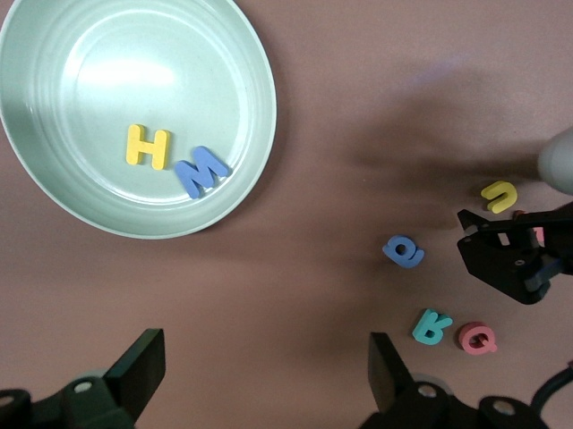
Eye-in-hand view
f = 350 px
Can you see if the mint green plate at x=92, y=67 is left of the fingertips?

Yes

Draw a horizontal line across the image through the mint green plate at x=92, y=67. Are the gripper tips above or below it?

Below

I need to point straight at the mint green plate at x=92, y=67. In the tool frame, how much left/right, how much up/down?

5.5 inches to the left; 6.6 inches up

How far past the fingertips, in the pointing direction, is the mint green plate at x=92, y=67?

4.4 inches

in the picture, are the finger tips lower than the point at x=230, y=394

No

